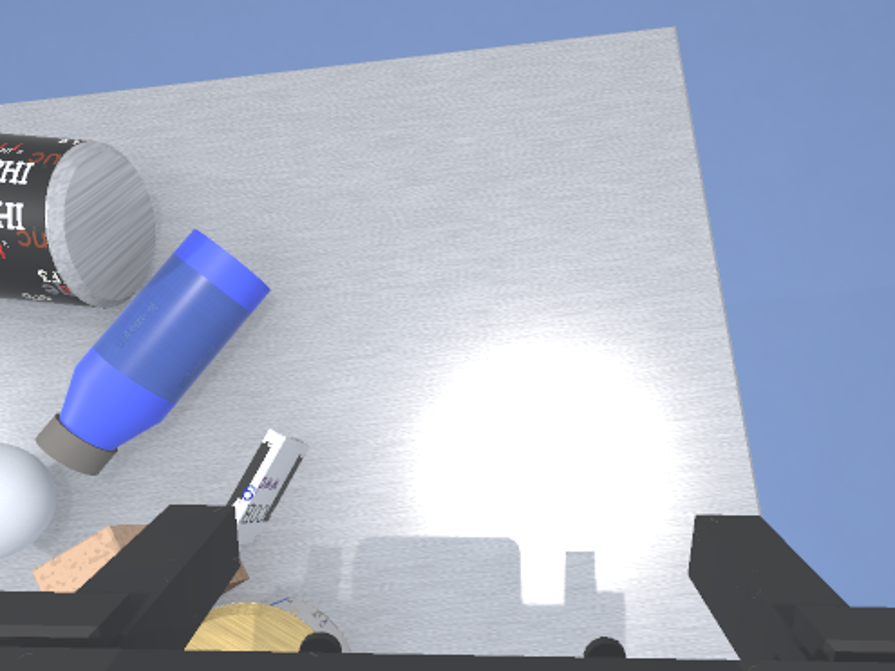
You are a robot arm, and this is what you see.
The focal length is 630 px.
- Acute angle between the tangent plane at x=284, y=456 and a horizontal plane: 89°
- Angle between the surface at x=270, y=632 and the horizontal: 0°
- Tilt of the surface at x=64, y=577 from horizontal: 0°
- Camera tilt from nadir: 17°
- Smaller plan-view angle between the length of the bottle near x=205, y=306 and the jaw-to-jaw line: 54°
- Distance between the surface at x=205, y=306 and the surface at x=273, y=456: 7.5 cm
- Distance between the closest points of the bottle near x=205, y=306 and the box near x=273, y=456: 5.0 cm
